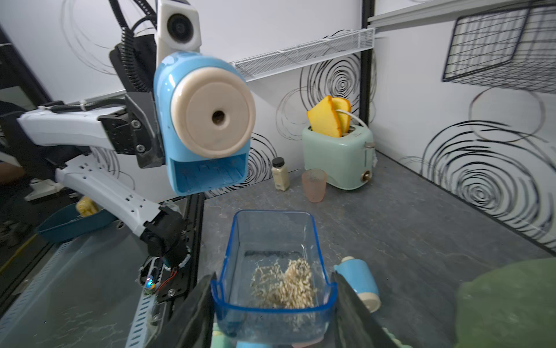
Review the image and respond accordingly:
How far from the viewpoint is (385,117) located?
0.724 metres

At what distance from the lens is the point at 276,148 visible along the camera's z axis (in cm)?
80.2

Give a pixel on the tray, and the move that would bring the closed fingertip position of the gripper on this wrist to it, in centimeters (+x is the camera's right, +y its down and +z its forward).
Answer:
(270, 215), offset (-0.2, -2.3, 4.1)

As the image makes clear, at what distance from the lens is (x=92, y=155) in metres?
0.418

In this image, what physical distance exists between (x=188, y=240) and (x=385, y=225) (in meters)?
0.549

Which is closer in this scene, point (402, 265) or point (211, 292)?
point (211, 292)

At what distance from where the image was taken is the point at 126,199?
426 mm

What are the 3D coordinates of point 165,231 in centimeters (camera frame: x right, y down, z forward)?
(-24.6, 12.5, 44.7)

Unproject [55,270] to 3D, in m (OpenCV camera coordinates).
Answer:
(-0.664, 0.278, 0.593)

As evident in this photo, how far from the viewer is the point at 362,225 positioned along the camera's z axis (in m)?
0.508

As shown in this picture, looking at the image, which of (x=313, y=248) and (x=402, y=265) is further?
(x=402, y=265)

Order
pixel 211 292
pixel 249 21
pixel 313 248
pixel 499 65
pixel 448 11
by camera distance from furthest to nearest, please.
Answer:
1. pixel 249 21
2. pixel 448 11
3. pixel 499 65
4. pixel 313 248
5. pixel 211 292

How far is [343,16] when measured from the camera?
65.2cm

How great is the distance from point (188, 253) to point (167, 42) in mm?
484

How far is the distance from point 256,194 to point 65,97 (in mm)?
620

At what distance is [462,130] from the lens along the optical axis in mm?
497

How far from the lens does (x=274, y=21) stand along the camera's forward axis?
610mm

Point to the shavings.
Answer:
(285, 282)

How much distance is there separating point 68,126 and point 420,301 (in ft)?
2.184
